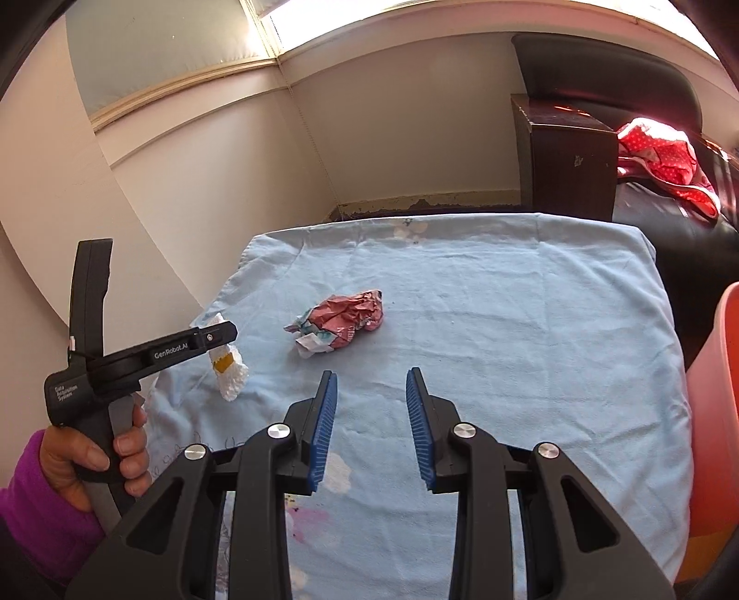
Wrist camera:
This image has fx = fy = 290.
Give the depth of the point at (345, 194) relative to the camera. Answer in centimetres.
144.0 centimetres, roughly.
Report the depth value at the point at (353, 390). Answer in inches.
Its depth is about 8.1 inches.
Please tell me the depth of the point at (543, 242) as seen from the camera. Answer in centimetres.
It's about 24.7 centimetres away.
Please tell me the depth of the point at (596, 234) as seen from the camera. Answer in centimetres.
The point at (596, 234) sits about 22.0 centimetres away.
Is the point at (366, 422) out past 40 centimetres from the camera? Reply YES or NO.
NO
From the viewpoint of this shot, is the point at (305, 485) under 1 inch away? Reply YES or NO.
NO
